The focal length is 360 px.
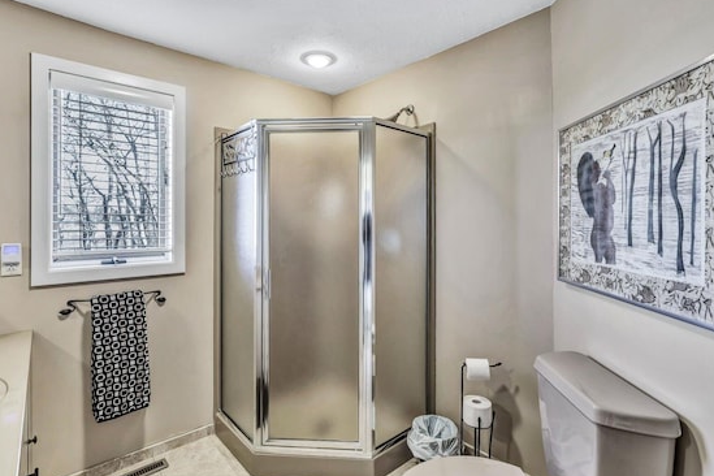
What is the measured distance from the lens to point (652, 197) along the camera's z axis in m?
1.13

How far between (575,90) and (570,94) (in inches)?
1.5

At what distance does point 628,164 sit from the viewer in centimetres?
122

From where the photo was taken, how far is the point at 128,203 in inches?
78.1

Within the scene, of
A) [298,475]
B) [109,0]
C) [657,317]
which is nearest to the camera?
[657,317]

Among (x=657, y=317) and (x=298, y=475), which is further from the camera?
(x=298, y=475)

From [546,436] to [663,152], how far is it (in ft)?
3.46

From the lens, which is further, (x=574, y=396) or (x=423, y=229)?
(x=423, y=229)

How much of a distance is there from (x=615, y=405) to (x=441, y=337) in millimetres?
1163

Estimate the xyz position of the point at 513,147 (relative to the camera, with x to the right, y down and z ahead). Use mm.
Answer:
(808, -472, 1882)

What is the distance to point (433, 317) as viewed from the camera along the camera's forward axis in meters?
2.25

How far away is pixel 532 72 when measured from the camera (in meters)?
1.80

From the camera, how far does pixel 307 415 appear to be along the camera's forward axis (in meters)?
2.01

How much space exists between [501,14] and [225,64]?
1.67 metres

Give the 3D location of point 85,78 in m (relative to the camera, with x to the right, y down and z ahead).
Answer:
(-1.43, -0.83, 1.79)

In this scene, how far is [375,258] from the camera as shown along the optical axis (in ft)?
6.43

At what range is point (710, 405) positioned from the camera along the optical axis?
0.97m

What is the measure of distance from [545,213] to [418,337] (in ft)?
3.31

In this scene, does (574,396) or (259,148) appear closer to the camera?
(574,396)

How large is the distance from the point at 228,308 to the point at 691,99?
2282 mm

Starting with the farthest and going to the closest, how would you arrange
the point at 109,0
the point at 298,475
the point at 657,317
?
1. the point at 298,475
2. the point at 109,0
3. the point at 657,317

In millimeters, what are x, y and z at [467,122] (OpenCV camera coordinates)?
(633, -665, 2069)

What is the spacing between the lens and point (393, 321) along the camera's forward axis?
2077mm
